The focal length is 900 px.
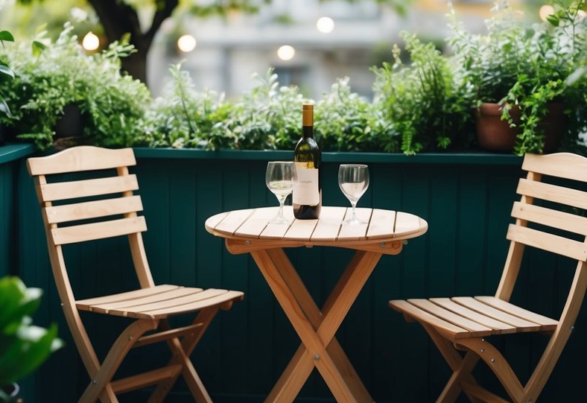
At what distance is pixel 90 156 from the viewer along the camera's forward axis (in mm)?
3610

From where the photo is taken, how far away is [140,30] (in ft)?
19.5

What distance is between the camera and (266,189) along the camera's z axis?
149 inches

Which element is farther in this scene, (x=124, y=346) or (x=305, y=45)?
(x=305, y=45)

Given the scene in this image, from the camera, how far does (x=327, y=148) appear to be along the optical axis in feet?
12.4

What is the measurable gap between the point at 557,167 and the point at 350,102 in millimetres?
922

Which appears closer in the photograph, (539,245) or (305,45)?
(539,245)

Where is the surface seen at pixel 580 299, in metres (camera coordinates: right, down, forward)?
(1.02, 0.35, 3.20)

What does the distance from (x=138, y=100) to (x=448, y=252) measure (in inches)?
58.5

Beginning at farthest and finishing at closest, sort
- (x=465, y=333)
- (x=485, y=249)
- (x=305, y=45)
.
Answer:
(x=305, y=45) > (x=485, y=249) > (x=465, y=333)

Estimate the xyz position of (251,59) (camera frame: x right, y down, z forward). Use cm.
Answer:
(-94, -317, 1996)

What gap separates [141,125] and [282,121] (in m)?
0.61

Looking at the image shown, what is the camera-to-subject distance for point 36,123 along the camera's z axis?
3.72 metres

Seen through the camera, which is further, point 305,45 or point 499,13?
point 305,45

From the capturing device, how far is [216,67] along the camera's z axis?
19795 millimetres

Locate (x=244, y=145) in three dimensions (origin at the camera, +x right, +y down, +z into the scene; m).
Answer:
(-0.20, -0.23, 3.76)

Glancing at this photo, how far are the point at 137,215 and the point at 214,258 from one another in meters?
0.38

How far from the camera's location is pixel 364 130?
3.73 metres

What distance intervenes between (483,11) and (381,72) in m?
16.2

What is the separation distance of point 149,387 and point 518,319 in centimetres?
164

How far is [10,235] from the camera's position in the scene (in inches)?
142

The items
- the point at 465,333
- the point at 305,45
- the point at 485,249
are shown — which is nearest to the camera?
the point at 465,333

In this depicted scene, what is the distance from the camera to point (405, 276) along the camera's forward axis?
148 inches
